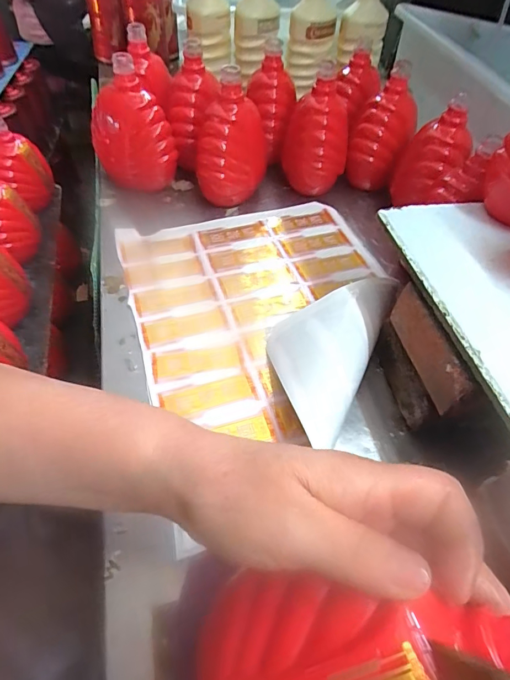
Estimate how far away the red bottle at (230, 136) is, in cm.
59.4
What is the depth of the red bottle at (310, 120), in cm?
61.5
